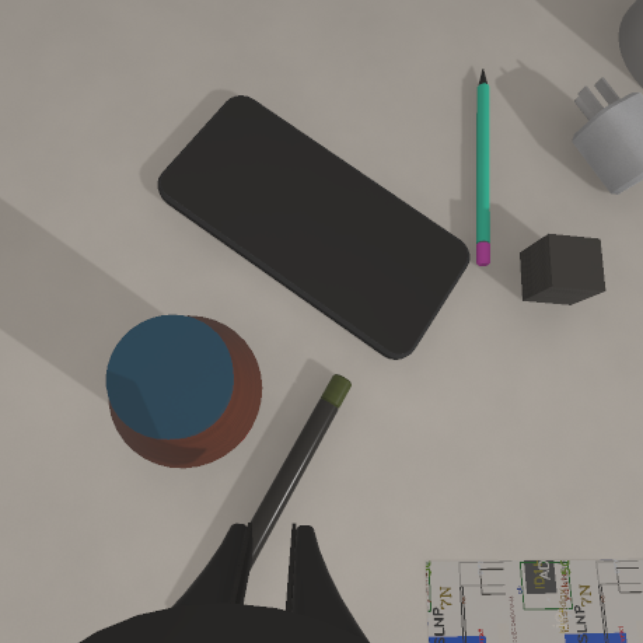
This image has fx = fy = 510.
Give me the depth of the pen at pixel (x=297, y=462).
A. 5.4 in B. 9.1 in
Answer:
B
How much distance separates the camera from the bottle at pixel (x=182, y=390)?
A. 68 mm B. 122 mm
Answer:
B
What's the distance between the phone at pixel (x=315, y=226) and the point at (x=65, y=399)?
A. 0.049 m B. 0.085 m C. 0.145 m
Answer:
C
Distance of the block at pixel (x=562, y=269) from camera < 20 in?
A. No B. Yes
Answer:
B
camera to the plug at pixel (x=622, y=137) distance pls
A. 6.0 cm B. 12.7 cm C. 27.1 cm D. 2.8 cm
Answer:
C
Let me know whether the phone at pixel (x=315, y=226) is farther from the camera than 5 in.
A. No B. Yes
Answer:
B
